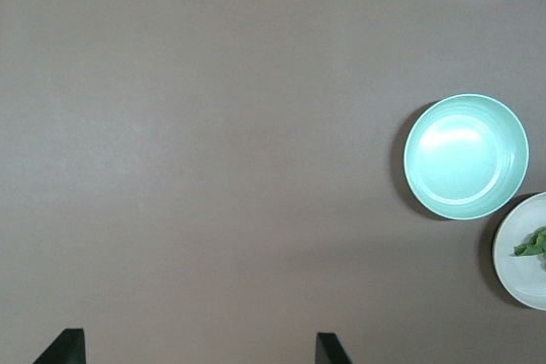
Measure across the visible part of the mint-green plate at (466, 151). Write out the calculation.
Physical size ≈ 19.7 cm
Edges: (466, 94), (466, 218)
Size in pixels = 218 − 94 = 124 px
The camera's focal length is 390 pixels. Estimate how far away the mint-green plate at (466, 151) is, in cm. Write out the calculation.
Depth = focal length × physical size / size in pixels = 390 × 19.7 / 124 = 62.0 cm
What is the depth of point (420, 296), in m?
0.66
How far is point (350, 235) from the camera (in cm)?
65.1
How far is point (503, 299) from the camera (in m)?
0.66
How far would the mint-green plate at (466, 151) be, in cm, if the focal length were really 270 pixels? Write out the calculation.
Depth = focal length × physical size / size in pixels = 270 × 19.7 / 124 = 42.9 cm
